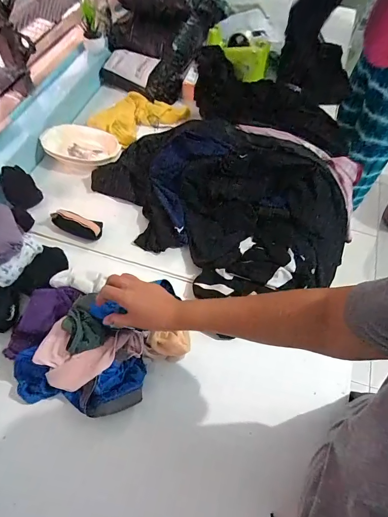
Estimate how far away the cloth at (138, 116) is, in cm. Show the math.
Edges: (87, 124), (190, 111)
Physical span ≈ 28.0 cm
Span in pixels = sqrt((190 - 87)^2 + (124 - 111)^2) = 104 px
Focal length ≈ 320 px
Distance = focal length * physical span / span in pixels = 320 * 28.0 / 104 = 86.2 cm
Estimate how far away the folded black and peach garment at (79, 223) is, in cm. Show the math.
Edges: (50, 216), (101, 234)
Physical span ≈ 11.7 cm
Span in pixels = sqrt((101 - 50)^2 + (234 - 216)^2) = 54 px
Distance = focal length * physical span / span in pixels = 320 * 11.7 / 54 = 69.3 cm
